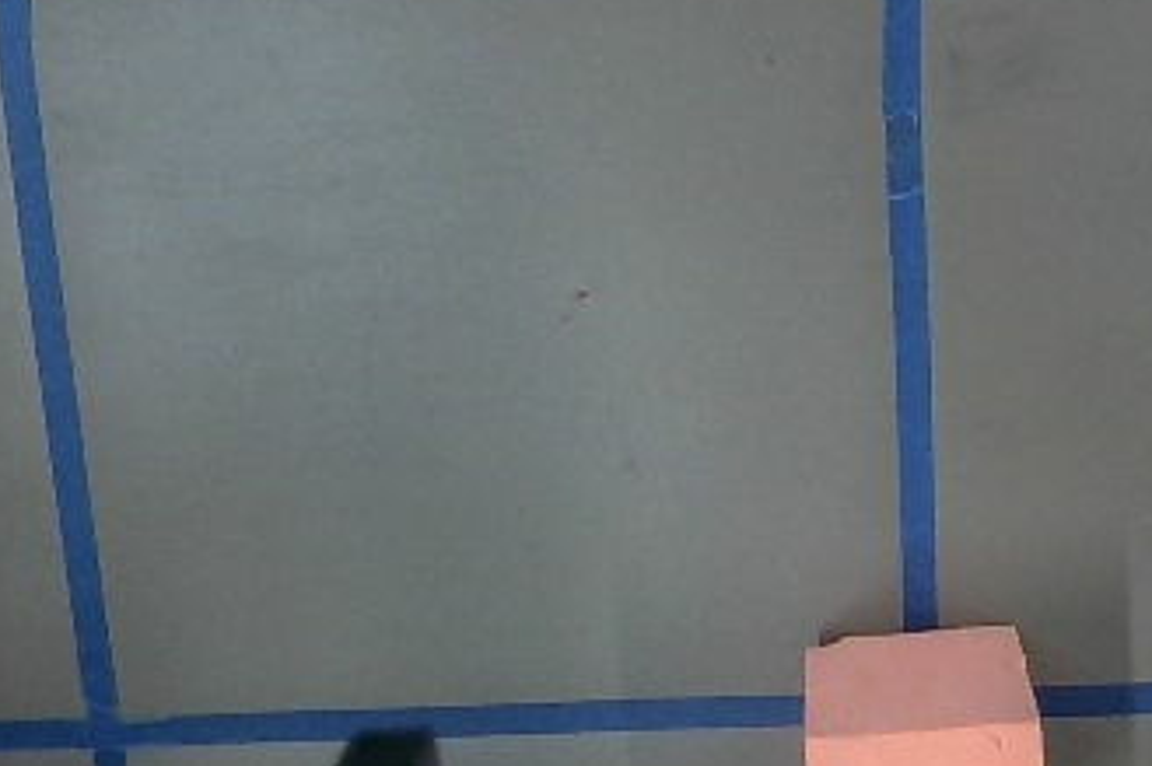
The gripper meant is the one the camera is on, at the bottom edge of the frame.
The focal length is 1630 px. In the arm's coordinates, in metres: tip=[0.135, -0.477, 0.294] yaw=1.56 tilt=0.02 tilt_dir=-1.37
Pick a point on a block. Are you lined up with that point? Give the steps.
Block: at (926, 757)
Spot straight below the gripper: (875, 253)
Offset right in the picture ≈ 0.009 m
Offset up in the picture ≈ -0.123 m
Picture right, in the arm's axes = (cos(yaw), sin(yaw)) = (cos(1.56), sin(1.56)) = (0.011, 1.000)
Picture up, in the arm's axes = (-sin(yaw), cos(yaw)) = (-1.000, 0.011)
Move = offset right * picture right + offset up * picture up = 0.009 * (0.011, 1.000) + (-0.123) * (-1.000, 0.011) = (0.123, 0.008) m
New position = tip + move = (0.135, -0.477) + (0.123, 0.008) = (0.258, -0.469) m
Length of the move = sqrt(0.123^2 + 0.008^2) = 0.123 m
Lined up (within 0.02 m)? 0.123 >= 0.02, so no
